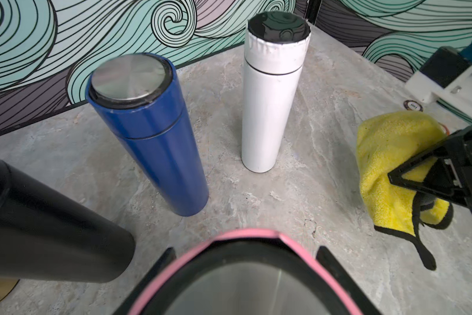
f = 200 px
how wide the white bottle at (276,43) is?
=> about 5.9 centimeters
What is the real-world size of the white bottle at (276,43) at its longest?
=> about 22.4 centimeters
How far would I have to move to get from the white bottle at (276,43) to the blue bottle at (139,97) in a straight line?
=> about 11.9 centimeters
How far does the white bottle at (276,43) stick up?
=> about 22.7 centimeters
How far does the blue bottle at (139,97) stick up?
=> about 22.6 centimeters
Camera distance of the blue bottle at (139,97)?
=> about 13.5 centimeters
